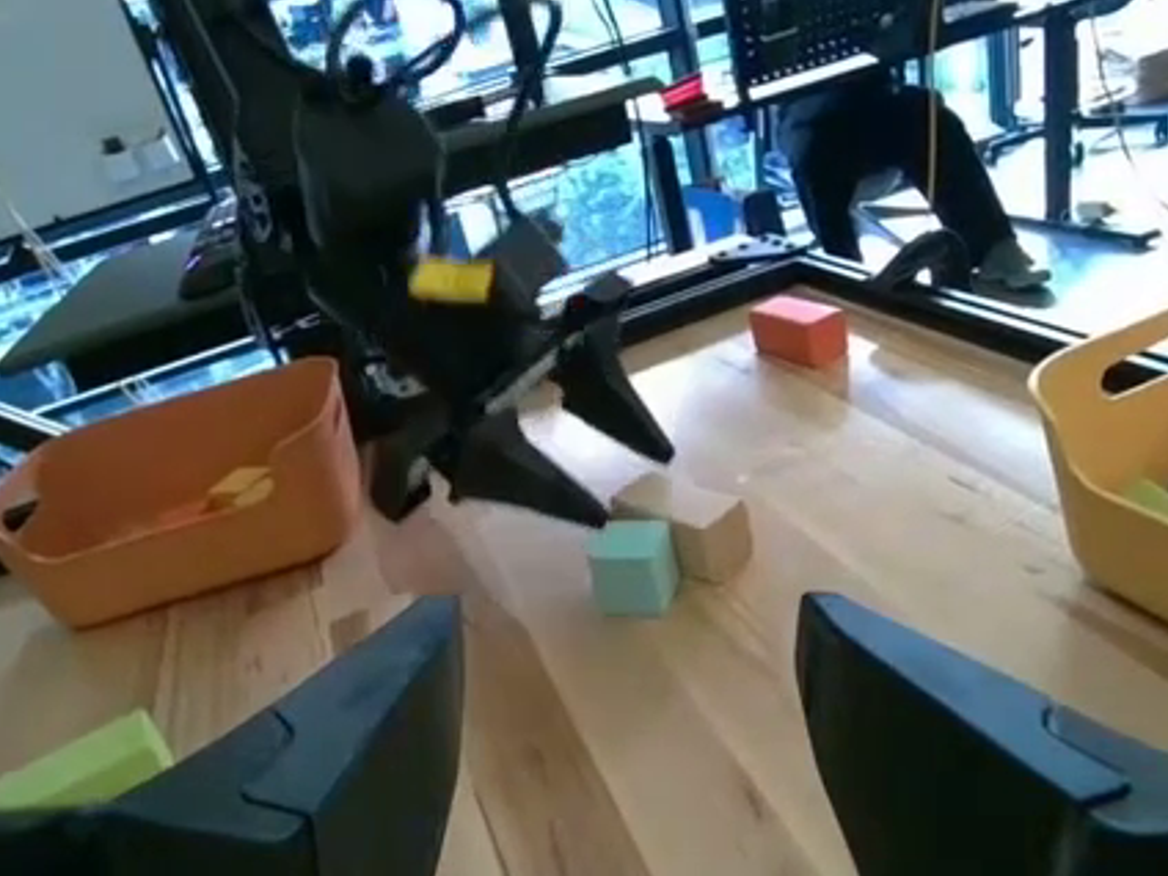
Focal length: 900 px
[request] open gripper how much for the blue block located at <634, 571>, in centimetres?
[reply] 3.7 centimetres.
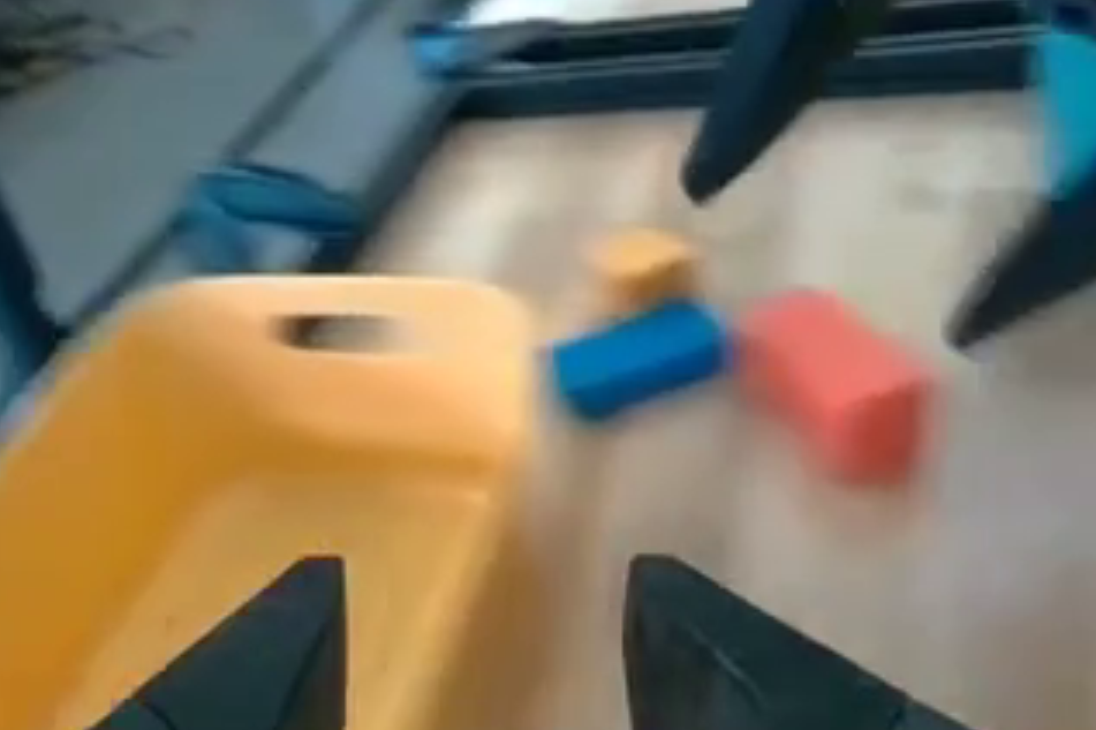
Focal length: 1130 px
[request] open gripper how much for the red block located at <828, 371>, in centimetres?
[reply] 3.9 centimetres.
